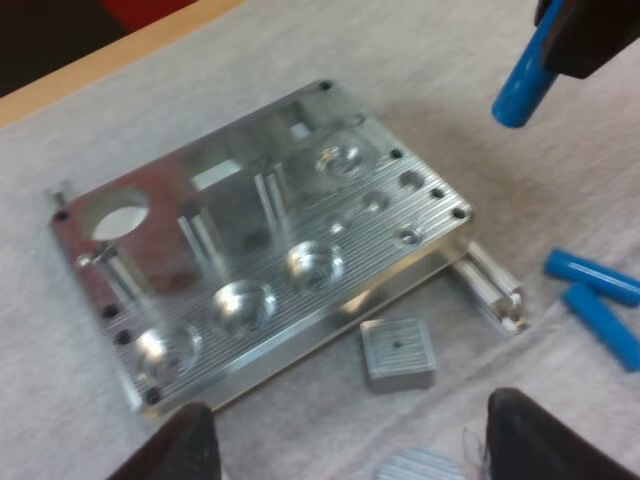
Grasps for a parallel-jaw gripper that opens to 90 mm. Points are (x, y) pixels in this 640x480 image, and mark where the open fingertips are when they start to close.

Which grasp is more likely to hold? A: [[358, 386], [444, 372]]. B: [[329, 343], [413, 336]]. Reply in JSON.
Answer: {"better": "A", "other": "finger_hits_object"}

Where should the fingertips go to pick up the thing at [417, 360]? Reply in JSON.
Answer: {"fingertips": [[345, 399], [440, 321]]}

